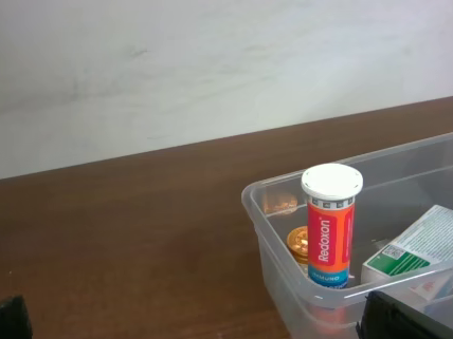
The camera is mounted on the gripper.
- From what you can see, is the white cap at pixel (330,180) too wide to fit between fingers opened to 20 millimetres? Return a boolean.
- True
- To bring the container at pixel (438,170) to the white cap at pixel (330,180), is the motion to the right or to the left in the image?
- Left.
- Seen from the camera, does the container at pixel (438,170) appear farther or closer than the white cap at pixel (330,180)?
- Farther.
